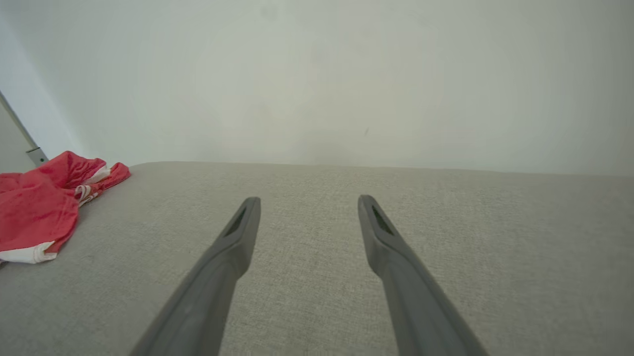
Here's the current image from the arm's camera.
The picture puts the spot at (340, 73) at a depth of 47 centimeters.
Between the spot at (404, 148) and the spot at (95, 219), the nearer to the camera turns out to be the spot at (95, 219).
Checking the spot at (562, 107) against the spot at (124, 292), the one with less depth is the spot at (124, 292).
